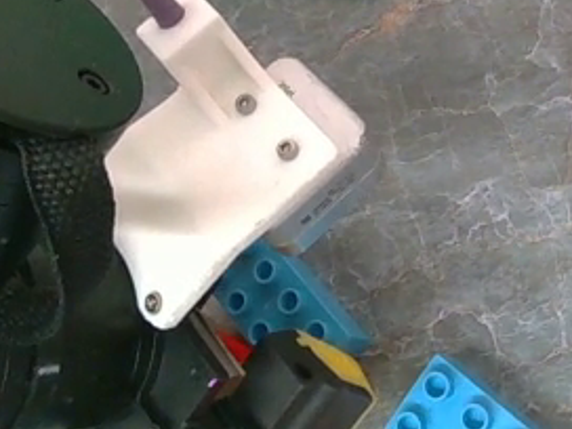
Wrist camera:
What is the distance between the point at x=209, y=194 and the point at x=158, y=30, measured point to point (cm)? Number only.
4.5
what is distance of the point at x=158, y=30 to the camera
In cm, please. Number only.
21.3
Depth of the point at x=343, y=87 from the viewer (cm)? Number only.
34.0
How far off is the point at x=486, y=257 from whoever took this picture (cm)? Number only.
29.5
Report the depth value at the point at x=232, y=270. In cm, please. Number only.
32.2
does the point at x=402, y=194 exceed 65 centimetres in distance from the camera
No.
